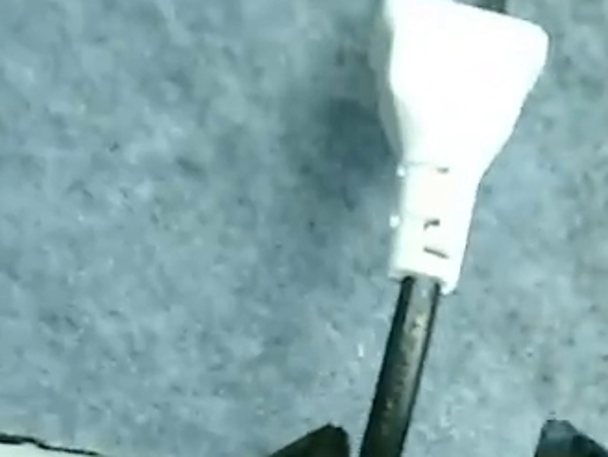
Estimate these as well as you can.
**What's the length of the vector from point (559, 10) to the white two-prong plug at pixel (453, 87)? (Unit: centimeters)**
Estimated: 2.4 centimeters.

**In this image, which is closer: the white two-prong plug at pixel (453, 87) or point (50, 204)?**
The white two-prong plug at pixel (453, 87) is closer to the camera.

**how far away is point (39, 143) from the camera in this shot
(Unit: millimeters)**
Maybe 145 millimeters.

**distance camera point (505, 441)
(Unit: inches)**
About 6.0 inches from the camera.

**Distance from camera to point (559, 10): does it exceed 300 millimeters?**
no

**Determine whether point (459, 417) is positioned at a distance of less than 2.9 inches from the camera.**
no

